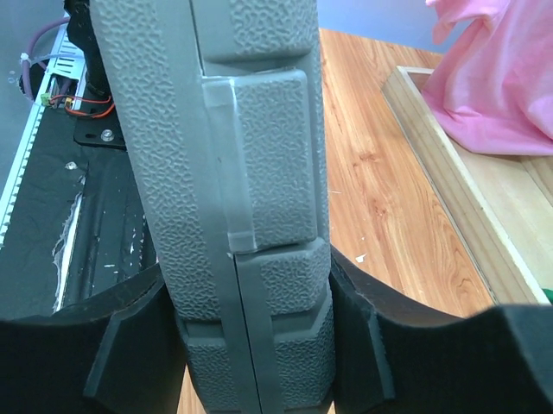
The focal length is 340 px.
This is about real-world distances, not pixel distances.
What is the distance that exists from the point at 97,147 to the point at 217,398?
0.345 meters

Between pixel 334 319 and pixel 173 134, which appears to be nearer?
pixel 173 134

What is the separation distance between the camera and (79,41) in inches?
12.91

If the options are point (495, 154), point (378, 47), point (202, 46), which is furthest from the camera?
point (378, 47)

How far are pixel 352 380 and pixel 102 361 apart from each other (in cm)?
5.9

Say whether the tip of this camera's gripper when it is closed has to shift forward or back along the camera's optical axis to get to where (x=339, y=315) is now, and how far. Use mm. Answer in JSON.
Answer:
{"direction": "back", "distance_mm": 51}

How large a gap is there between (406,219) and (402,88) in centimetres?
22.9

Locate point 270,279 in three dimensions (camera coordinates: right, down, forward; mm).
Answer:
(-1, 19, 85)

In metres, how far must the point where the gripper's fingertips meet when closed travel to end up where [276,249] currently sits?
0.066

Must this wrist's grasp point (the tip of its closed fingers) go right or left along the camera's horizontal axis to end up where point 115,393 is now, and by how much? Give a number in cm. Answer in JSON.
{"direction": "left", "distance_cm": 2.7}

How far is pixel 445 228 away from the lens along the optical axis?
456mm

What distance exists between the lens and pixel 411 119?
0.524 m

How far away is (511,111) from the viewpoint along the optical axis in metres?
0.532

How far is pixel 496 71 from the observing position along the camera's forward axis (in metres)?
0.478

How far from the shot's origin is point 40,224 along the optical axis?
0.308 m

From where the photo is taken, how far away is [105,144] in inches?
14.57

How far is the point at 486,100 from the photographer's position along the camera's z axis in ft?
1.743

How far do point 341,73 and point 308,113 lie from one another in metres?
0.564

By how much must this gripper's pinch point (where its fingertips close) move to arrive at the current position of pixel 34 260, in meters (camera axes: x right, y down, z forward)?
(-0.203, 0.029, 0.143)

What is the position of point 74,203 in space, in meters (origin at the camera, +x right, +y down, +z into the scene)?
(-0.196, -0.001, 0.328)

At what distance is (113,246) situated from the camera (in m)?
0.321

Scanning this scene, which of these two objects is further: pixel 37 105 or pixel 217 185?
pixel 37 105

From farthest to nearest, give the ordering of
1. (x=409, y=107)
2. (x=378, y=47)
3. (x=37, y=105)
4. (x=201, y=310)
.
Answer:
(x=378, y=47), (x=409, y=107), (x=37, y=105), (x=201, y=310)

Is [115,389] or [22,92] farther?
[22,92]

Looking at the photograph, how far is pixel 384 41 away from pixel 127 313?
2.510 feet

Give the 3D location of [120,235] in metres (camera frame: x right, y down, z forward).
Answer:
(-0.150, 0.031, 0.328)
